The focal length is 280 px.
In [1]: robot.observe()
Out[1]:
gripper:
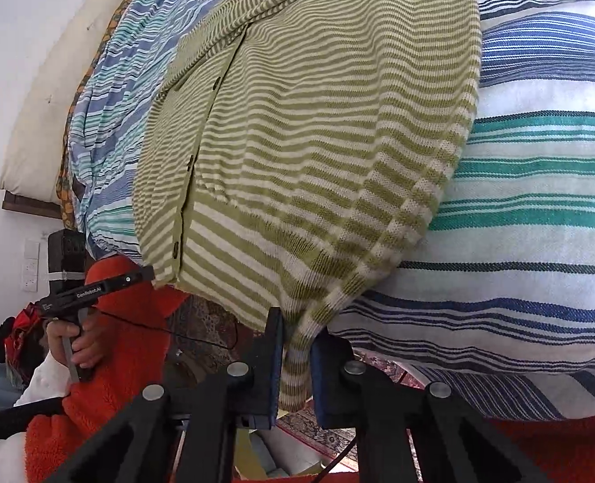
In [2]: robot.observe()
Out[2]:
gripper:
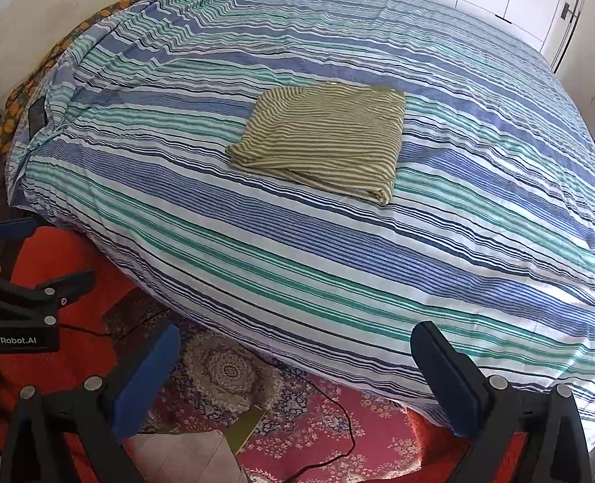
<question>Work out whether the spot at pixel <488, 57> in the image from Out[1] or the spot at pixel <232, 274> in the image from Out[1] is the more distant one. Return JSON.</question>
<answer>{"estimate": "spot at pixel <232, 274> in the image from Out[1]"}</answer>
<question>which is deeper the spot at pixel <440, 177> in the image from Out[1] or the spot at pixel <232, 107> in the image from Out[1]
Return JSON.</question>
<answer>{"estimate": "spot at pixel <232, 107> in the image from Out[1]"}</answer>
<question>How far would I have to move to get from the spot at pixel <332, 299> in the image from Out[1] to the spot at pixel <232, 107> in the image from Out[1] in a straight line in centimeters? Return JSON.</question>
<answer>{"estimate_cm": 16.8}</answer>
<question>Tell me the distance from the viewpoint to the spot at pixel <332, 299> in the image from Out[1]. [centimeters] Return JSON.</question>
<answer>{"estimate_cm": 10.9}</answer>
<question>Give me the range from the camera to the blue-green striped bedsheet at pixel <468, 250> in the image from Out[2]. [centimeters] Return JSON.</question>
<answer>{"estimate_cm": 30.9}</answer>
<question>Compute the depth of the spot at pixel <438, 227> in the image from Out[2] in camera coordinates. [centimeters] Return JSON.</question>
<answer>{"estimate_cm": 32.3}</answer>
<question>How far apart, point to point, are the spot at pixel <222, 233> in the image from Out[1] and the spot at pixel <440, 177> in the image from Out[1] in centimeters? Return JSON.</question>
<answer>{"estimate_cm": 13.5}</answer>
